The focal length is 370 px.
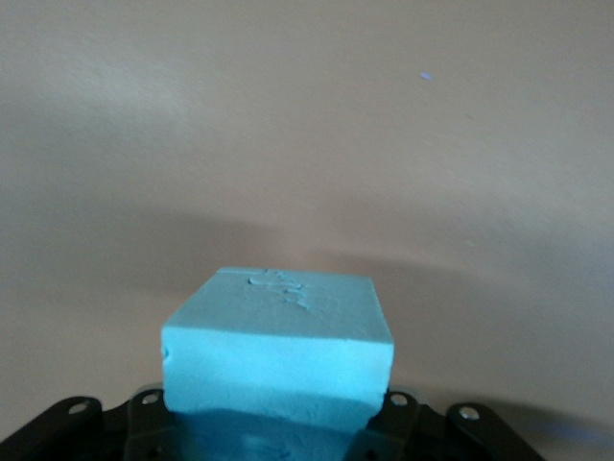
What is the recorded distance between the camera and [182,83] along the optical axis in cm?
24.5

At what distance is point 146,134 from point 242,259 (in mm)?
108

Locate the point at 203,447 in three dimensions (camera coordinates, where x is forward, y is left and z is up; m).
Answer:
(0.107, 0.031, -0.062)

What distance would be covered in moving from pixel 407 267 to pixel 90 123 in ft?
0.791

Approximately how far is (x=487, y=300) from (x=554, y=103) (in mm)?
139

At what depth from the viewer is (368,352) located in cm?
9.8

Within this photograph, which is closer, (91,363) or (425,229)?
(425,229)

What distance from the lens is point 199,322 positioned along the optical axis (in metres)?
0.100

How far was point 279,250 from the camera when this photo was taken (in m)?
0.265

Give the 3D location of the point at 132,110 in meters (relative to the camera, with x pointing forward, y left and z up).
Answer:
(0.249, 0.120, 0.084)

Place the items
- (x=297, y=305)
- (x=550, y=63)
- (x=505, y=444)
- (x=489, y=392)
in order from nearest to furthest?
(x=505, y=444), (x=297, y=305), (x=550, y=63), (x=489, y=392)

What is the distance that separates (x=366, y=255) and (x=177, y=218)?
0.136 meters

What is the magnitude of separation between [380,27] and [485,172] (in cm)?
11.7

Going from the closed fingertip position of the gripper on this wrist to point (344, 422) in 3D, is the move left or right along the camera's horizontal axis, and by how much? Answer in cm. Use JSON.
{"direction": "right", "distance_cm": 2.0}

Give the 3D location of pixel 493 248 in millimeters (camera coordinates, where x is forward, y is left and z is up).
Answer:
(260, -129, -10)

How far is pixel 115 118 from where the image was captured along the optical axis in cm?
25.1

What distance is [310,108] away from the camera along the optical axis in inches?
9.67

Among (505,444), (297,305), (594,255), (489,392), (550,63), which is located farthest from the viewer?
(489,392)

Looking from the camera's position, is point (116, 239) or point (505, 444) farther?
point (116, 239)

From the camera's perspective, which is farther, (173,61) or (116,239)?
(116,239)

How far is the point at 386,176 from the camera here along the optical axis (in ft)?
0.830

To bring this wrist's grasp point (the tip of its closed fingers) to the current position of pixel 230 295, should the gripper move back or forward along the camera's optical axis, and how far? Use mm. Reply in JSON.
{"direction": "back", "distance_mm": 43}

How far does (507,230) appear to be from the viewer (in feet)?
0.845

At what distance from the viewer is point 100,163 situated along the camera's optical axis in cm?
25.7

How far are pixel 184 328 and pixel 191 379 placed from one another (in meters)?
0.016

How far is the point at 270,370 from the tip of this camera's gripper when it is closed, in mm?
70

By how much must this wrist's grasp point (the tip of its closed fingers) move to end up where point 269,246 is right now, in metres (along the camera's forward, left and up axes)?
(0.101, 0.019, 0.054)
